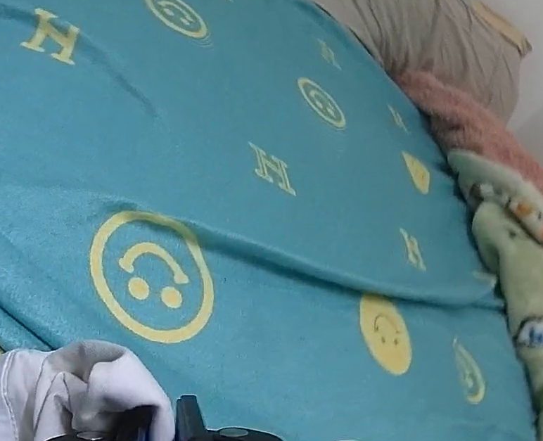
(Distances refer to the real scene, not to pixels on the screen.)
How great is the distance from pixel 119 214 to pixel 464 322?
45.4 centimetres

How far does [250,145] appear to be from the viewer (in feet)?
1.418

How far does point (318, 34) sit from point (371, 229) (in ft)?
1.395

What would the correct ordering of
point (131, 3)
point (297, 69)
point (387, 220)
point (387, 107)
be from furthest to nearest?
point (387, 107), point (297, 69), point (387, 220), point (131, 3)

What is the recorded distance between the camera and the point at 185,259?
0.293m

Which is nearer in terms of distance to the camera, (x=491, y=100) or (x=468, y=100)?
(x=468, y=100)

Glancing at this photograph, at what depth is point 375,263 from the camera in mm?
452

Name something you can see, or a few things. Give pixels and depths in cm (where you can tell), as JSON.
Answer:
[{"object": "white garment", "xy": [88, 394]}, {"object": "turquoise bed sheet", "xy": [17, 133], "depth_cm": 27.0}]

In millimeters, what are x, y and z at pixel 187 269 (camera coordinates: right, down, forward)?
(-47, 27, 290)

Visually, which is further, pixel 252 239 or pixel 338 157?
pixel 338 157

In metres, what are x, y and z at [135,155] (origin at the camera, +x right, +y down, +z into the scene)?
(-0.084, -0.042, 0.321)

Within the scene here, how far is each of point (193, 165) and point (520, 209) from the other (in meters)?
0.584

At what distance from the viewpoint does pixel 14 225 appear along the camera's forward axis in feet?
0.751

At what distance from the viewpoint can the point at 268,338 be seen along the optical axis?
304 mm

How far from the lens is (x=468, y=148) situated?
2.853ft

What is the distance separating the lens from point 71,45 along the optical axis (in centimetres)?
35.8

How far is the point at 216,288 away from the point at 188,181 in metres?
0.078

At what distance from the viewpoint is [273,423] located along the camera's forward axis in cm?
26.7
